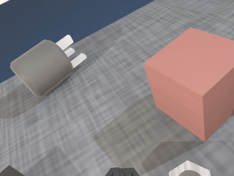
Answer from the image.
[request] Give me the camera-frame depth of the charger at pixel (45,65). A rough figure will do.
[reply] 18cm
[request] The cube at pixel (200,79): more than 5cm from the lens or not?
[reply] yes
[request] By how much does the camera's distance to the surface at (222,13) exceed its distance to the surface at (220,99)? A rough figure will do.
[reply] 9cm
